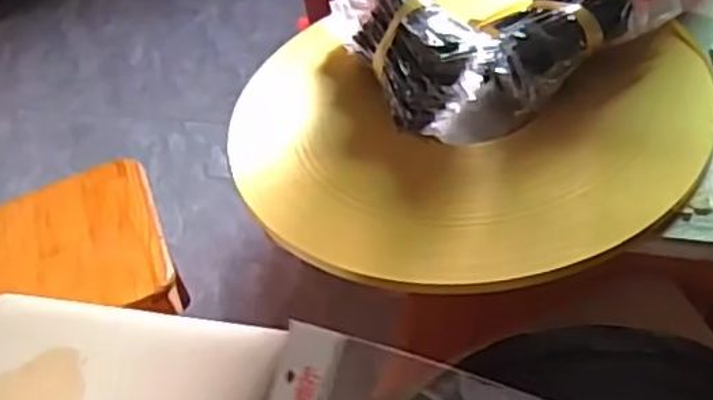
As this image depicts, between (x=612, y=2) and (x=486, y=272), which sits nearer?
(x=486, y=272)

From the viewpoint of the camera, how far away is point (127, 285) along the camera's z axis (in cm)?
97.5

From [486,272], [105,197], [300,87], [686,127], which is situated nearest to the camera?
[486,272]

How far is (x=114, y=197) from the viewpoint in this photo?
108.3 centimetres

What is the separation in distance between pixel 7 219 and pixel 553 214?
81.2cm

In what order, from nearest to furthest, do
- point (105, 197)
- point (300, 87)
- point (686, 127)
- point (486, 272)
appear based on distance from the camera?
point (486, 272)
point (686, 127)
point (300, 87)
point (105, 197)

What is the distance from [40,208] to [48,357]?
378mm

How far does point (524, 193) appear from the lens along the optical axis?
1.761ft

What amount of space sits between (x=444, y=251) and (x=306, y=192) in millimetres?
119

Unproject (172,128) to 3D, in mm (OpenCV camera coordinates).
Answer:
(-359, -150, 1646)

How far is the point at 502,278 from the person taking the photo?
50.2 cm

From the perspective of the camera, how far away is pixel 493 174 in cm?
55.3

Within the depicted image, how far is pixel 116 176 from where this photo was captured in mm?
1116

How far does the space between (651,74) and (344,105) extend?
0.253 meters

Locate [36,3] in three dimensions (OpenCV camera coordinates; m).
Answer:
(-0.842, -0.537, 2.218)

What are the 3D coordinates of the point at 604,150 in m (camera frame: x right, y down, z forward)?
(0.185, -0.037, 0.559)

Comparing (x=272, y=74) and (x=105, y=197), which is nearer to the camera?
(x=272, y=74)

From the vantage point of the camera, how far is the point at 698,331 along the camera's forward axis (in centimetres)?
51.1

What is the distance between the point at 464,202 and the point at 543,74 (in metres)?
0.119

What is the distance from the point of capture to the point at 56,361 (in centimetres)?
76.4

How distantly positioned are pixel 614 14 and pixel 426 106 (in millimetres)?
172

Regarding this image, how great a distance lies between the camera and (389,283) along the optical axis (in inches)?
20.34
